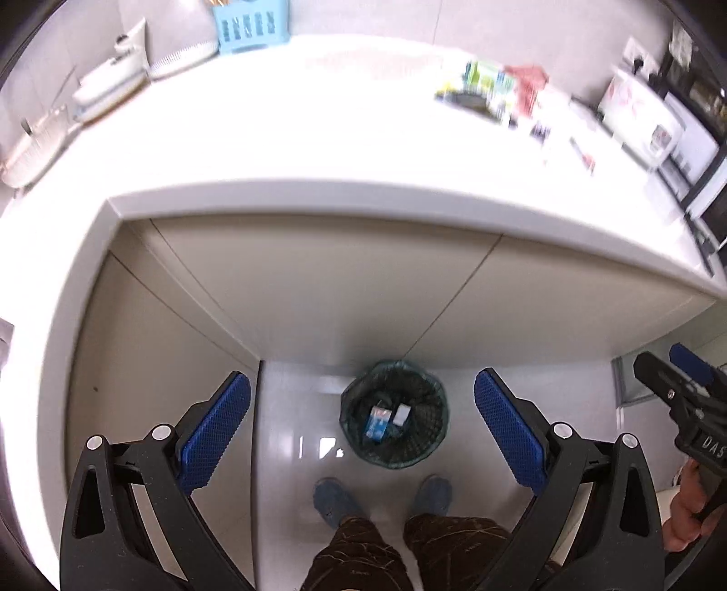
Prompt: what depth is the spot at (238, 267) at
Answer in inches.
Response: about 13.2 inches

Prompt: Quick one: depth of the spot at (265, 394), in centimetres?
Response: about 90.0 centimetres

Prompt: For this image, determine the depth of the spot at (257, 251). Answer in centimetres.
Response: about 30.2 centimetres

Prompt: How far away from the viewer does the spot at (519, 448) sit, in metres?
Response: about 0.068 metres

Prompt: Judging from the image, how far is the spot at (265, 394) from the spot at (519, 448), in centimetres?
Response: about 96.0 centimetres

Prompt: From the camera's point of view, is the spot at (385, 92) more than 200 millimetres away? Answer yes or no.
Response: yes

